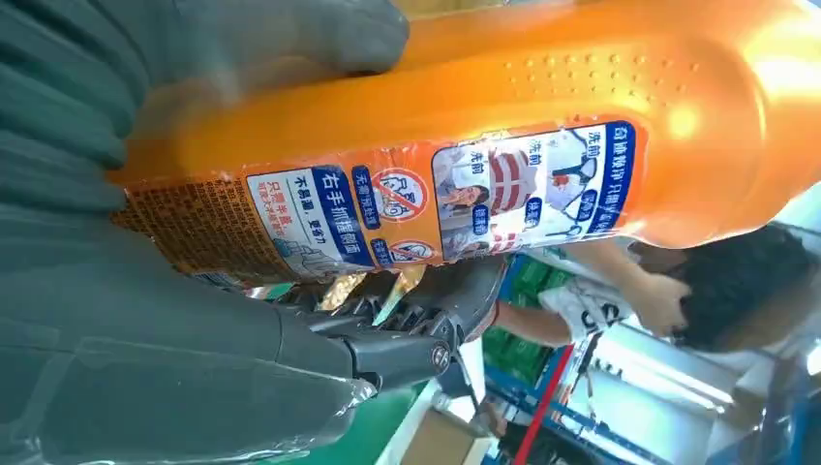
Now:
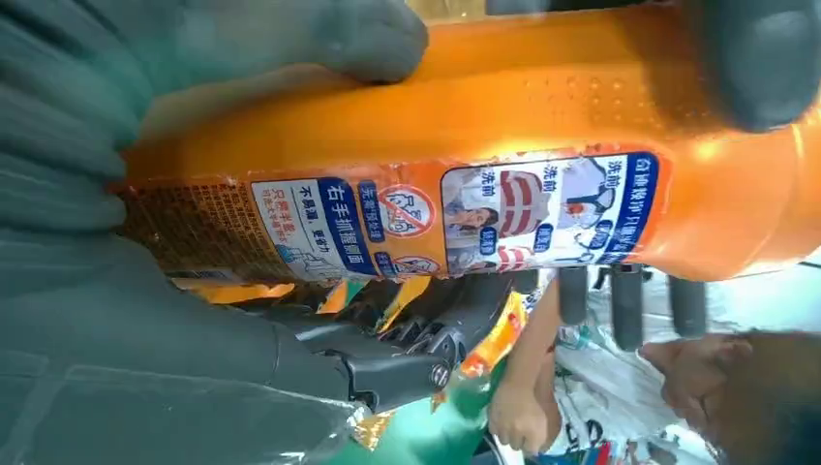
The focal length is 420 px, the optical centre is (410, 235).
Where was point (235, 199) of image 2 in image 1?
moved
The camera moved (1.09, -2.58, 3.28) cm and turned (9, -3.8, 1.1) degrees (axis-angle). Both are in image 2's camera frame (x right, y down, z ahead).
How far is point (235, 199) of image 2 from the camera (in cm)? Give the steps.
Same point in image 1: it moved, so can't triangulate
Depth ≈ 10.9 cm
